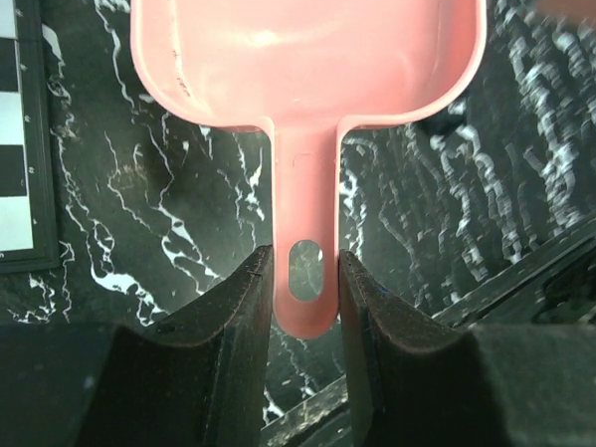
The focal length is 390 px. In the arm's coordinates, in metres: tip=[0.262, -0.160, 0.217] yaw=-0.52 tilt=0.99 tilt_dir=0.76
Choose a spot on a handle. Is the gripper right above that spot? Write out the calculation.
Handle: at (305, 155)
Going straight down, the gripper lands at: (212, 243)
Error right in the image ~ -0.005 m (as if seen from straight overhead; perspective puts the point's pixel right of the landing spot)
Error up in the image ~ 0.037 m
Image right, in the arm's axes = (cos(yaw), sin(yaw)) = (cos(-0.52), sin(-0.52)) = (0.868, -0.497)
Image up, in the arm's axes = (-sin(yaw), cos(yaw)) = (0.497, 0.868)
Move = error right * image right + error up * image up = -0.005 * (0.868, -0.497) + 0.037 * (0.497, 0.868) = (0.014, 0.035) m
New position = tip + move = (0.262, -0.160) + (0.014, 0.035) = (0.276, -0.125) m
Distance to move = sqrt(0.014**2 + 0.035**2) = 0.038 m
Lined up (within 0.02 m)? 0.038 >= 0.02, so no
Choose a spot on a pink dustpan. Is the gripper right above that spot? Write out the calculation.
Pink dustpan: at (305, 56)
Going straight down, the gripper lands at: (212, 243)
Error right in the image ~ 0.003 m
Error up in the image ~ 0.085 m
Image right, in the arm's axes = (cos(yaw), sin(yaw)) = (cos(-0.52), sin(-0.52)) = (0.868, -0.497)
Image up, in the arm's axes = (-sin(yaw), cos(yaw)) = (0.497, 0.868)
Move = error right * image right + error up * image up = 0.003 * (0.868, -0.497) + 0.085 * (0.497, 0.868) = (0.045, 0.072) m
New position = tip + move = (0.262, -0.160) + (0.045, 0.072) = (0.307, -0.088) m
Distance to move = sqrt(0.045**2 + 0.072**2) = 0.085 m
Lined up (within 0.02 m)? 0.085 >= 0.02, so no
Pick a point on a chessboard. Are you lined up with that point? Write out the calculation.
Chessboard: at (27, 208)
Going straight down, the gripper lands at: (212, 243)
Error right in the image ~ -0.131 m
Error up in the image ~ 0.025 m
Image right, in the arm's axes = (cos(yaw), sin(yaw)) = (cos(-0.52), sin(-0.52)) = (0.868, -0.497)
Image up, in the arm's axes = (-sin(yaw), cos(yaw)) = (0.497, 0.868)
Move = error right * image right + error up * image up = -0.131 * (0.868, -0.497) + 0.025 * (0.497, 0.868) = (-0.101, 0.087) m
New position = tip + move = (0.262, -0.160) + (-0.101, 0.087) = (0.161, -0.073) m
Distance to move = sqrt((-0.101)**2 + 0.087**2) = 0.133 m
Lined up (within 0.02 m)? 0.133 >= 0.02, so no
